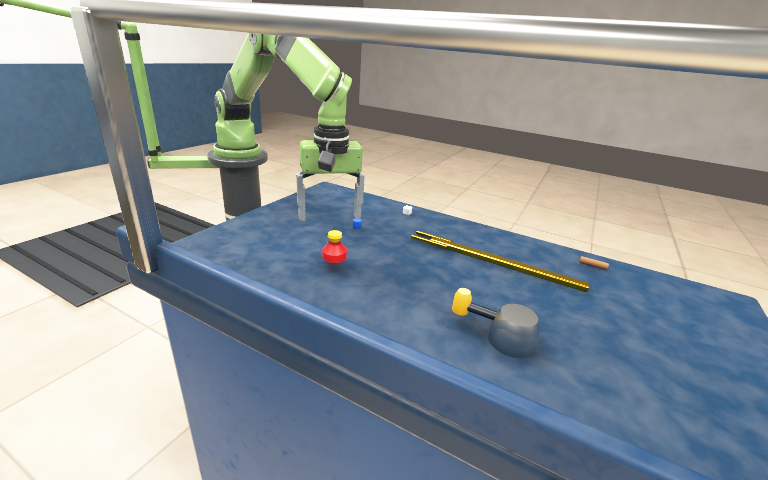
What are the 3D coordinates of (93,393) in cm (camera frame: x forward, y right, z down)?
(145.7, -110.5, 58.4)

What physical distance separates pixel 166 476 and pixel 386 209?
1.094 m

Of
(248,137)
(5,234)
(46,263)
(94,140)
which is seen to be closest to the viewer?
(248,137)

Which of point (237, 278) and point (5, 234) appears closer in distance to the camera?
point (237, 278)

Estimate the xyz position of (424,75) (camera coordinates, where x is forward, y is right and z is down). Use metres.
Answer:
(7.660, 0.810, -3.289)

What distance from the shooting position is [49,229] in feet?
8.328

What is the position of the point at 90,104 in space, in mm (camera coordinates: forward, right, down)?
(3508, -2687, -1241)

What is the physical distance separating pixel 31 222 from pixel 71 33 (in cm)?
178.3

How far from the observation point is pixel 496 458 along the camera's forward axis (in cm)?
45.1

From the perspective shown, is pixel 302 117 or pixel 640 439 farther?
pixel 302 117

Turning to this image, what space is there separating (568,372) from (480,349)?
12.8 cm

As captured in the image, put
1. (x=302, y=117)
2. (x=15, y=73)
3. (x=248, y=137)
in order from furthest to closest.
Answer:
(x=302, y=117) > (x=15, y=73) > (x=248, y=137)

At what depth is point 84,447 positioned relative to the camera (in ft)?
4.174

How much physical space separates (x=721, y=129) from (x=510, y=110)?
315.0 cm

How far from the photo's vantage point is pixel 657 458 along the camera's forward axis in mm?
373

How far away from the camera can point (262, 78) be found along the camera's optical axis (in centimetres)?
90.9

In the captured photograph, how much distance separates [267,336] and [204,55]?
477.2 centimetres

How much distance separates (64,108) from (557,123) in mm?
6909

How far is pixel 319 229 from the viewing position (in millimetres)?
917

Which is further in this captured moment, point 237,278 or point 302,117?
point 302,117

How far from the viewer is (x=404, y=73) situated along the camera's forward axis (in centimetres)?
784.0

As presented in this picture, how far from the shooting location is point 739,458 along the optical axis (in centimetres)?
45.9

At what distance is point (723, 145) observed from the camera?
5865 millimetres
